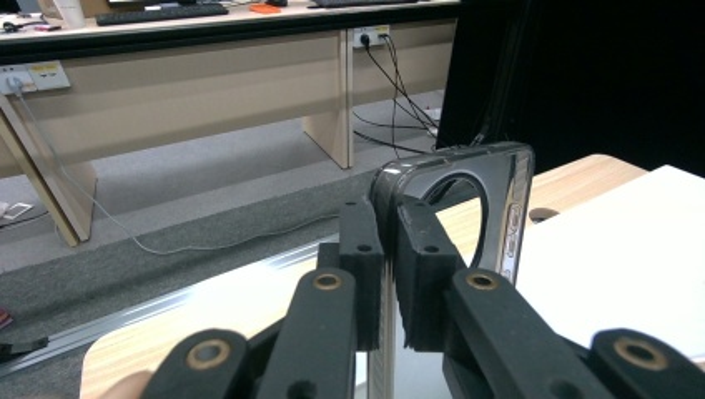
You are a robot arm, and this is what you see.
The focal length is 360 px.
Prompt: Please tell me whether the spot at pixel (223, 93) or the spot at pixel (604, 316) is farther from the camera.
Response: the spot at pixel (223, 93)

Prompt: Please compute the straight-line distance between the spot at pixel (604, 316) and the spot at pixel (98, 344). (in metres)
Response: roughly 0.48 m

Prompt: For this image, determine the depth of the spot at pixel (464, 54). (in metres)
Response: roughly 1.36 m

Prompt: How far into the scene is the spot at pixel (198, 152), counting from the camera in metres?
Response: roughly 2.11 m

Prompt: Can you tell me which is farther away, the spot at pixel (93, 330) or the spot at pixel (98, 344)?
Response: the spot at pixel (93, 330)

Prompt: How far is the spot at pixel (93, 330) located from the spot at pixel (223, 93) in metres?
Response: roughly 0.93 m

